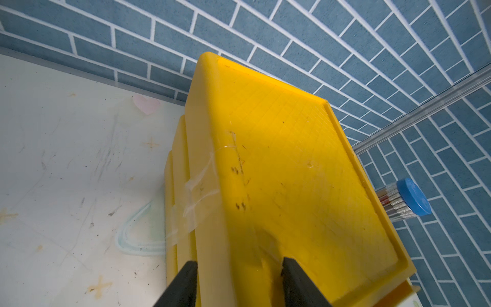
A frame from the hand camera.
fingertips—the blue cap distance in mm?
It measures 379 millimeters.
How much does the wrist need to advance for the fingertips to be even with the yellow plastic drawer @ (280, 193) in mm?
Approximately 39 millimeters.
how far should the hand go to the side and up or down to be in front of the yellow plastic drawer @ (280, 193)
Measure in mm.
29 millimeters to the right and 15 millimeters up should do it.
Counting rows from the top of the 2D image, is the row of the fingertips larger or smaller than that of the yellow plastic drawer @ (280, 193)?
The row number is larger for the fingertips.
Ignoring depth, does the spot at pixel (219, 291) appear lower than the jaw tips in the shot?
Yes.
